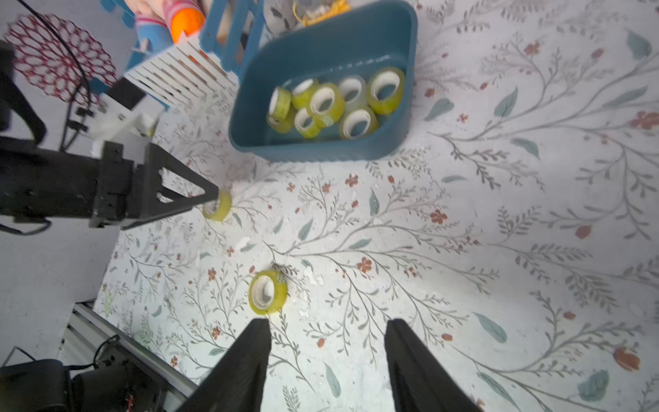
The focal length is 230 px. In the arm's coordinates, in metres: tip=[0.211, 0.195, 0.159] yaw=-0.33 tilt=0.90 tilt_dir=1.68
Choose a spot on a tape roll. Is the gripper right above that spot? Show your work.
Tape roll: pixel (390, 76)
Where the gripper would land: (402, 307)
Error right in the picture: about 0.012 m (as if seen from straight overhead; perspective puts the point's pixel left of the landing spot)
Error up in the picture: about 0.244 m
Picture right, in the arm's axes = (cos(yaw), sin(yaw)) = (cos(-0.33), sin(-0.33)) = (0.946, -0.324)
Picture up, in the arm's axes = (-sin(yaw), cos(yaw)) = (0.324, 0.946)
Move = error right * picture right + error up * picture up = 0.012 * (0.946, -0.324) + 0.244 * (0.324, 0.946) = (0.090, 0.227) m
Target = tip + move = (0.211, 0.195) + (0.090, 0.227) = (0.301, 0.422) m
Distance to move = sqrt(0.090^2 + 0.227^2) = 0.244 m
Lined up (within 0.02 m)? 0.244 >= 0.02, so no
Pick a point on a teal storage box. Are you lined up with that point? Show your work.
Teal storage box: pixel (365, 40)
Where the gripper would land: (402, 307)
Error right in the picture: about -0.013 m
Error up in the picture: about 0.296 m
Picture right, in the arm's axes = (cos(yaw), sin(yaw)) = (cos(-0.33), sin(-0.33)) = (0.946, -0.324)
Picture up, in the arm's axes = (-sin(yaw), cos(yaw)) = (0.324, 0.946)
Move = error right * picture right + error up * picture up = -0.013 * (0.946, -0.324) + 0.296 * (0.324, 0.946) = (0.084, 0.284) m
Target = tip + move = (0.211, 0.195) + (0.084, 0.284) = (0.295, 0.479) m
Distance to move = sqrt(0.084^2 + 0.284^2) = 0.296 m
Lined up (within 0.02 m)? 0.296 >= 0.02, so no
